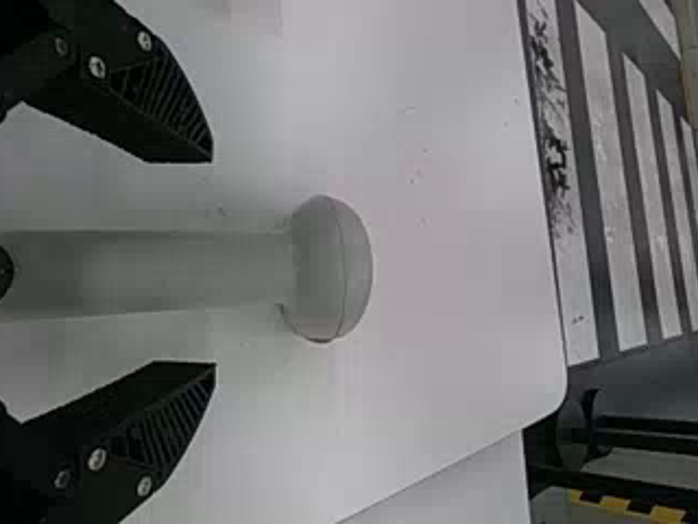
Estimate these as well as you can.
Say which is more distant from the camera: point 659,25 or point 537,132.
That would be point 659,25.
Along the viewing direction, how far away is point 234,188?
25.7 cm, roughly.
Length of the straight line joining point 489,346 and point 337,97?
Close to 23.8 cm.
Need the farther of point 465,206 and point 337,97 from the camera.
Looks like point 465,206.
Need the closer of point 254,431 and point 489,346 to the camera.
Pretty sure it's point 254,431.
